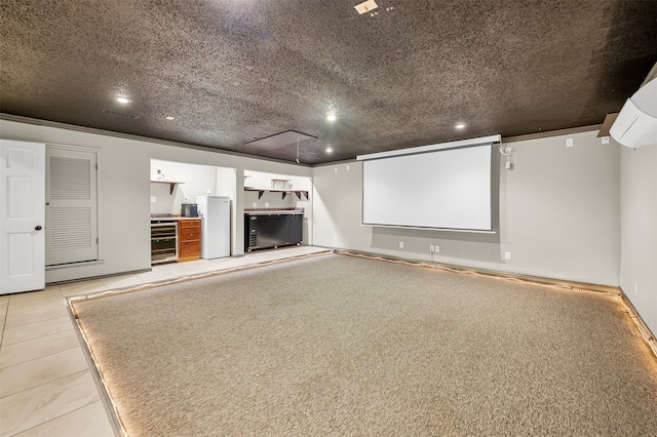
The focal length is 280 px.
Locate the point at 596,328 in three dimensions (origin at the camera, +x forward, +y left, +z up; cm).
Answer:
(261, -252, -104)

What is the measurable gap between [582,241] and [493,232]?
1.11 metres

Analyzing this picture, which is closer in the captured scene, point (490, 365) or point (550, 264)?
point (490, 365)

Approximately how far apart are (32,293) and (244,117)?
3.57 meters

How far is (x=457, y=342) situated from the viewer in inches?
92.5

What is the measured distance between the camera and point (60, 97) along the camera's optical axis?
3062 mm

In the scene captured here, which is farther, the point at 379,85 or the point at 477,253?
the point at 477,253

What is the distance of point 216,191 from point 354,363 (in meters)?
6.13

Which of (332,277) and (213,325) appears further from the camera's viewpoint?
(332,277)

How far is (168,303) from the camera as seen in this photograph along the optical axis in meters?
3.28

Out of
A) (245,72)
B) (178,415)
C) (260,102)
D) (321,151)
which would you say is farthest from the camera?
(321,151)

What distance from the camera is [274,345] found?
229 cm

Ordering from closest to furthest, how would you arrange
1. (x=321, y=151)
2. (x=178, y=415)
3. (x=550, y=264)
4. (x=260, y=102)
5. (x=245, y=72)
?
(x=178, y=415) < (x=245, y=72) < (x=260, y=102) < (x=550, y=264) < (x=321, y=151)

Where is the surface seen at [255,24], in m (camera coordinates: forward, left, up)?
(1.79, 0.47, 1.25)

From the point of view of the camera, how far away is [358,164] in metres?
6.68

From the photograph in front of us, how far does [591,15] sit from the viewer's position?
1.68 metres

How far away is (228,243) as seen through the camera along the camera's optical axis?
629cm

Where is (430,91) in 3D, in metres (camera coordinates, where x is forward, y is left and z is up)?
(2.85, -1.05, 1.30)

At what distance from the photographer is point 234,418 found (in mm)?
1489

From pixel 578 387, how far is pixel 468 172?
12.0 feet

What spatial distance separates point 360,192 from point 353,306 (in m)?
3.85

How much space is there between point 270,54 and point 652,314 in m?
3.80

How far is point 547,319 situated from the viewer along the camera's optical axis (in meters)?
2.82
